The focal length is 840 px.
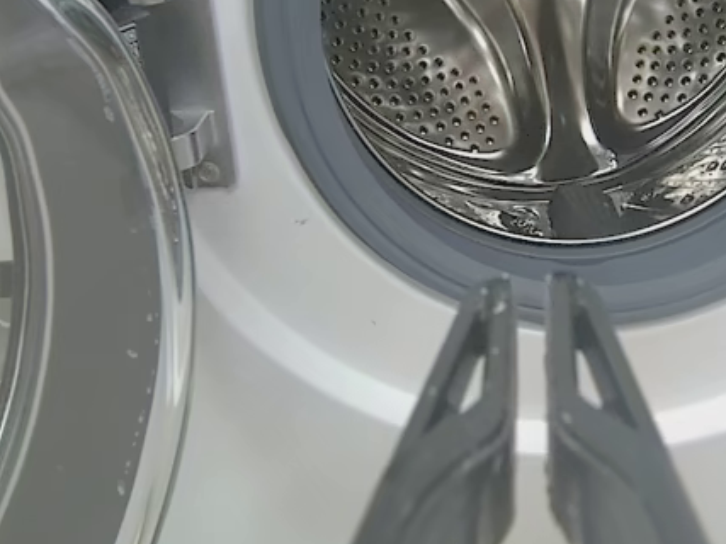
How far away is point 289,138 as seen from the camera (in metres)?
0.440

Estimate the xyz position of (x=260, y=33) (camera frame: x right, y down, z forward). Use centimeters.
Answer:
(-4.7, -11.3, 41.2)

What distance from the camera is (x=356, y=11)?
0.763 meters

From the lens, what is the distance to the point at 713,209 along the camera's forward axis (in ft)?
1.566

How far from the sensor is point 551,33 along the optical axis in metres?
0.773

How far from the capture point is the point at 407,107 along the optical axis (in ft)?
2.633

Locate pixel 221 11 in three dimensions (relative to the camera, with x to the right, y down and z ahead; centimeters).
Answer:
(-6.5, -12.2, 41.0)

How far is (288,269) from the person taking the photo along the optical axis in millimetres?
476

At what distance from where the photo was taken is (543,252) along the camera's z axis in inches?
19.36

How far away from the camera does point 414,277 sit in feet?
1.544

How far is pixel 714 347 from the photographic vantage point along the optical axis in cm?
47.7
